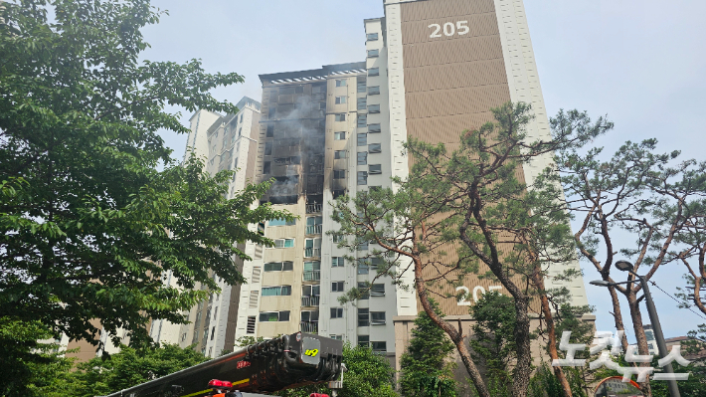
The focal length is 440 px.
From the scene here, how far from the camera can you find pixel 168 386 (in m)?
11.2

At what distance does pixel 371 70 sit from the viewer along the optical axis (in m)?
47.3

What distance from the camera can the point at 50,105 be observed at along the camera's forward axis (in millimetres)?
10023

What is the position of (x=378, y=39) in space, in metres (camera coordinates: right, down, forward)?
(2.81, -17.63, 48.69)

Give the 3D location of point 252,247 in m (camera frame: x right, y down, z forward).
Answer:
(-9.70, 4.68, 42.22)

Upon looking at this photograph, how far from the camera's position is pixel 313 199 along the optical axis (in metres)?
44.1

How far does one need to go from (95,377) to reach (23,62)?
81.9 ft

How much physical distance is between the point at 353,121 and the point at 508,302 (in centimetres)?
2856

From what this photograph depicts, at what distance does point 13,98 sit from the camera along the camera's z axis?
934 centimetres

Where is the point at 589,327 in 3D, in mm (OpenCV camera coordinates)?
(11999, 6568, 22328)

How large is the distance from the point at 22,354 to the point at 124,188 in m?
5.33

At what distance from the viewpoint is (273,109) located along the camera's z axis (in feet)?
161

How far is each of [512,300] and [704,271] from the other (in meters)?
8.19

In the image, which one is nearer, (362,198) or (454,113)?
(362,198)

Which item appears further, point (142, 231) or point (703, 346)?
point (703, 346)

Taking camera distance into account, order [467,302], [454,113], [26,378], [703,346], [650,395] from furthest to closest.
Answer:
[454,113] > [467,302] > [703,346] > [650,395] > [26,378]

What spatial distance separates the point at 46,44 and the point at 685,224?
22876mm

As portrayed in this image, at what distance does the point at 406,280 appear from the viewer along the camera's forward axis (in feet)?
98.7

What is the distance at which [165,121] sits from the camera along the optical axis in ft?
39.9

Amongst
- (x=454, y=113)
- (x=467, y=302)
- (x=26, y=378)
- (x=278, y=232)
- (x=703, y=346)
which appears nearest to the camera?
(x=26, y=378)

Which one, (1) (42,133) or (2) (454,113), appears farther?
(2) (454,113)

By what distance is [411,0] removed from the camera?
40.5 meters

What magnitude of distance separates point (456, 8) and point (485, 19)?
2.81 m
